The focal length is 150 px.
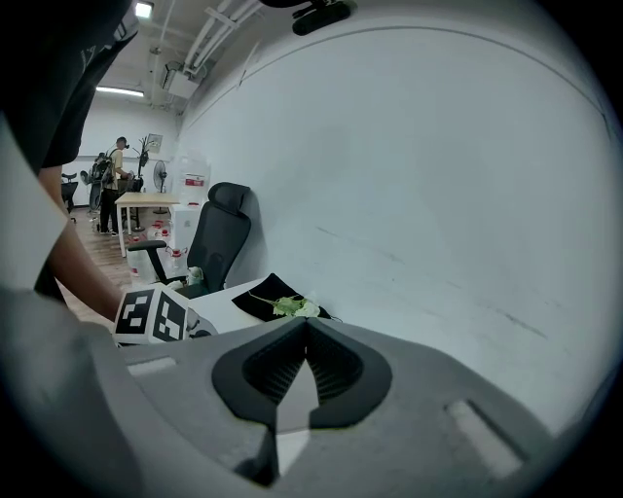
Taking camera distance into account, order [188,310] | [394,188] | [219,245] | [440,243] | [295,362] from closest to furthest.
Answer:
[295,362] → [188,310] → [440,243] → [394,188] → [219,245]

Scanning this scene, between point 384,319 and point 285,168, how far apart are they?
728mm

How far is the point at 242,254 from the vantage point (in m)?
0.84

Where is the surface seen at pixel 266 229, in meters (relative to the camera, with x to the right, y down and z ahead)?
(-0.230, -0.090, 0.709)

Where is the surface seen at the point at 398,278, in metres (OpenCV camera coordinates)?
(0.269, 0.099, 0.415)

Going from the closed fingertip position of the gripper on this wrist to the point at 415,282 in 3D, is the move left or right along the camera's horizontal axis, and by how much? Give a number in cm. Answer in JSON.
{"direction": "right", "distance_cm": 32.0}

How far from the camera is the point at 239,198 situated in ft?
2.30

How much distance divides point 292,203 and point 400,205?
0.41 meters

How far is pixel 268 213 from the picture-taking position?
0.69 metres

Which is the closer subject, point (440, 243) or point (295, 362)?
point (295, 362)

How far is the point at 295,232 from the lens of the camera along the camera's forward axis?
61.1cm

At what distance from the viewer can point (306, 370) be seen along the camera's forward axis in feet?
0.81

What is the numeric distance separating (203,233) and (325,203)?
0.81 m

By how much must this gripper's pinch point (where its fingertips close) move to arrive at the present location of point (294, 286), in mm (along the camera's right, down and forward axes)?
(-73, 123, 534)

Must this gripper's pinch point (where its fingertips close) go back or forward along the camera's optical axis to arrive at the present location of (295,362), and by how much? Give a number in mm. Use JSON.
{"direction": "back", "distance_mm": 21}

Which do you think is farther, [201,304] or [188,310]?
[201,304]

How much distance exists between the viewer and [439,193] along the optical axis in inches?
12.87

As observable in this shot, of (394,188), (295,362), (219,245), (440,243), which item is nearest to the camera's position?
(295,362)

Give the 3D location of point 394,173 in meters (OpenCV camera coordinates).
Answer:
(0.254, -0.227, 0.390)

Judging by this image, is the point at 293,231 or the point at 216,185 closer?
the point at 293,231

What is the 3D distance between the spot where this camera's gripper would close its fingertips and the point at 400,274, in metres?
0.41

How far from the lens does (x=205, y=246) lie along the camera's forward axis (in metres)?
0.81

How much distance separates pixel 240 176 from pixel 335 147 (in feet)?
2.07

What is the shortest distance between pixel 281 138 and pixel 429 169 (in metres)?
0.64

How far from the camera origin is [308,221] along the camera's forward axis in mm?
572

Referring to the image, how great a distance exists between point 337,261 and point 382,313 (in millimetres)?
242

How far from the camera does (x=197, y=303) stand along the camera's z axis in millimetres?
412
